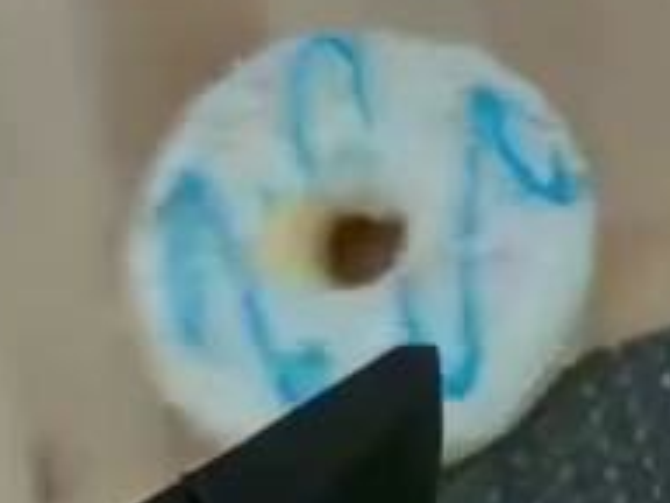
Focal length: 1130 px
### Answer this for the image: point <256, 124> closer to the camera than point <120, 165>? (Y/N)
Y

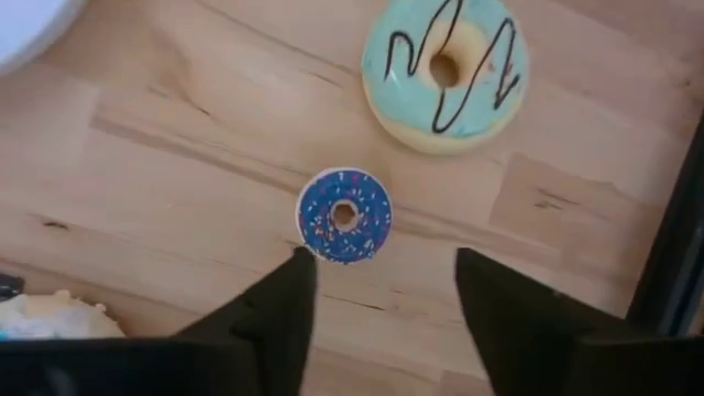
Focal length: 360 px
### Answer this for the image: point <393, 81> closer to the camera than point <576, 63>? (Y/N)
Y

